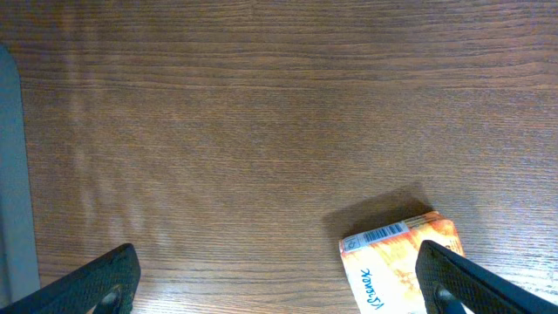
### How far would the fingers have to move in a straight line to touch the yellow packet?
Approx. 4.6 inches

